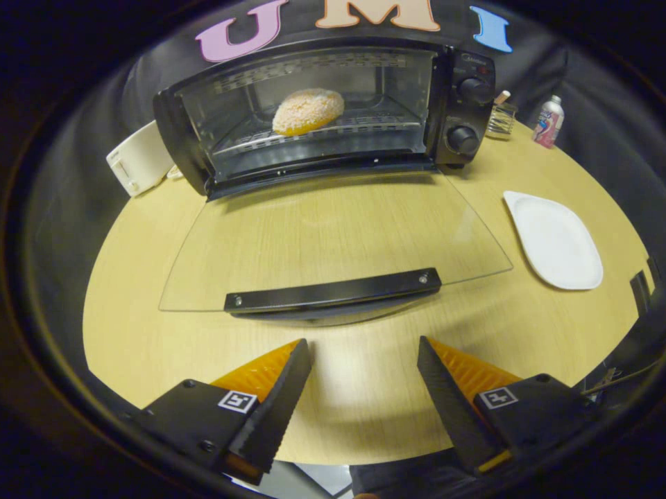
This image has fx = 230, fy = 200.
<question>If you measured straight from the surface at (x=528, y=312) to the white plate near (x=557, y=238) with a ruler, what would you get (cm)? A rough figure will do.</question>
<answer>12 cm</answer>
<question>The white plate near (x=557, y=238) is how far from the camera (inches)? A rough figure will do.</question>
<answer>6 in</answer>
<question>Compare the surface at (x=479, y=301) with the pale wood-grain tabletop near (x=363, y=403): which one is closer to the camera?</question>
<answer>The pale wood-grain tabletop near (x=363, y=403)</answer>
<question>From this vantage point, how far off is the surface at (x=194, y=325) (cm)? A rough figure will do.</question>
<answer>17 cm</answer>
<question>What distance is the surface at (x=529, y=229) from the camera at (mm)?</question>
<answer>170 mm</answer>
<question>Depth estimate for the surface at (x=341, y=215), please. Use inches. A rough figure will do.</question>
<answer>9 in</answer>
